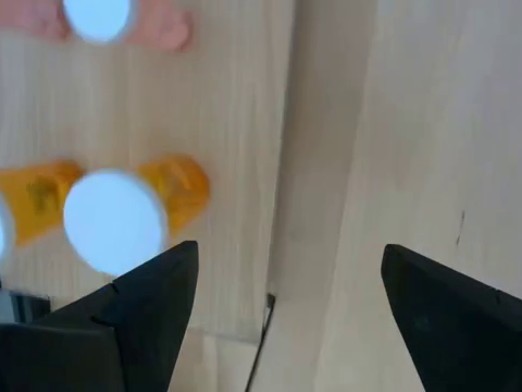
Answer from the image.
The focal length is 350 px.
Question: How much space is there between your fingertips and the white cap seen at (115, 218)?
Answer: about 7.5 centimetres

